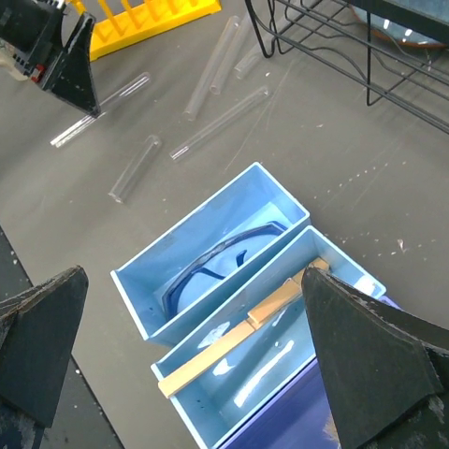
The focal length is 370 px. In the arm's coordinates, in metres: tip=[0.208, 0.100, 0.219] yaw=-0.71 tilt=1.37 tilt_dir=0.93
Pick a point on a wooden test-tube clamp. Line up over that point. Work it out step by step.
Wooden test-tube clamp: pixel (260, 315)
Going straight down, the gripper lands at: (271, 355)
Error right in the image ≈ 0.001 m
Error up in the image ≈ 0.023 m
Image right, in the arm's axes = (cos(yaw), sin(yaw)) = (cos(-0.71), sin(-0.71)) = (0.758, -0.652)
Image up, in the arm's axes = (-sin(yaw), cos(yaw)) = (0.652, 0.758)
Move = error right · image right + error up · image up = 0.001 · (0.758, -0.652) + 0.023 · (0.652, 0.758) = (0.016, 0.017) m
New position = tip + move = (0.208, 0.100) + (0.016, 0.017) = (0.224, 0.117) m
Length of the move = √(0.016² + 0.017²) = 0.023 m
Already lined up (within 0.02 m)? 0.023 ≥ 0.02, so no
